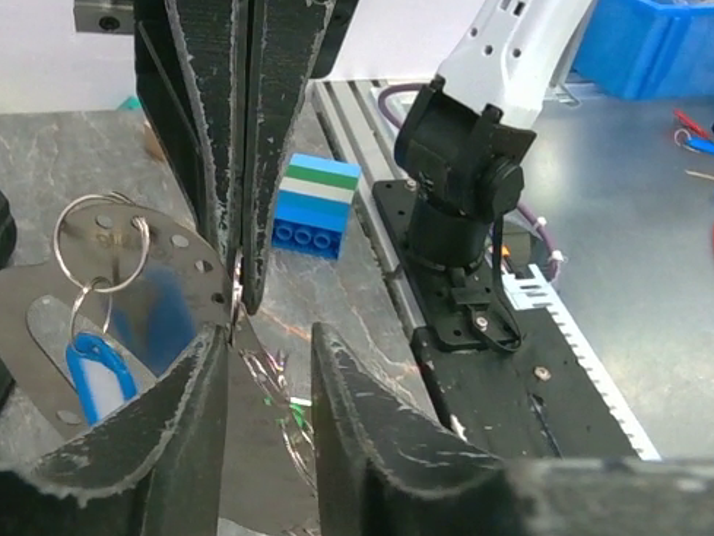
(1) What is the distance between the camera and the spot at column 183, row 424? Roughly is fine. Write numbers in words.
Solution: nine centimetres
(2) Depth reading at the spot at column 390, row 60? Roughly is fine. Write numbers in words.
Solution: seventy-six centimetres
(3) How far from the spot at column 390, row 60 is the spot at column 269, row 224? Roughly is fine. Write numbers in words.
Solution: sixty-six centimetres
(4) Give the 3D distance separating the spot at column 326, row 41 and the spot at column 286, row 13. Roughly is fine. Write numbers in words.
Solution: five centimetres
